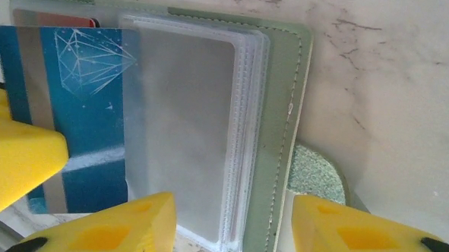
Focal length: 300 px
### If the gripper moved sideways into the teal-blue card near column 73, row 106, which side of the gripper, left or right, would trail behind the contact, as the camera sees it? Format: JSON
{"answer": "right"}

### Which side edge, left or right, could the teal-blue card near column 73, row 106 reach with the shorter sideways trip? Format: JSON
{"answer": "left"}

